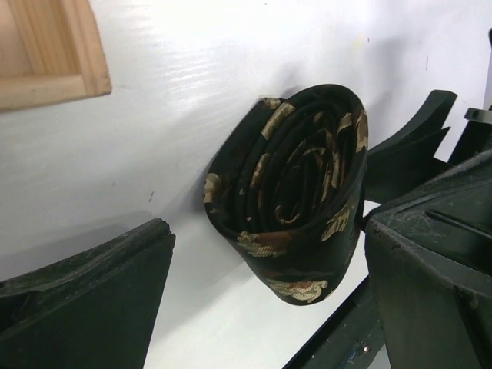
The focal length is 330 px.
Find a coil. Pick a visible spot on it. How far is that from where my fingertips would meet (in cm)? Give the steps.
Where the fingertips would meet: at (266, 225), depth ≈ 14.9 cm
Coil: at (292, 193), depth ≈ 19.1 cm
Ahead = object depth - fingertip depth = 19.1 - 14.9 = 4.2 cm
Right of the fingertips ≈ 1.3 cm
Down from the fingertips ≈ -1.4 cm
Straight-line distance = √(ahead² + right² + down²) = √(4.2² + 1.3² + (-1.4)²) = 4.6 cm
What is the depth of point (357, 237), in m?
0.180
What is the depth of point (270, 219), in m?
0.184
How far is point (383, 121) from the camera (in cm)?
32.0
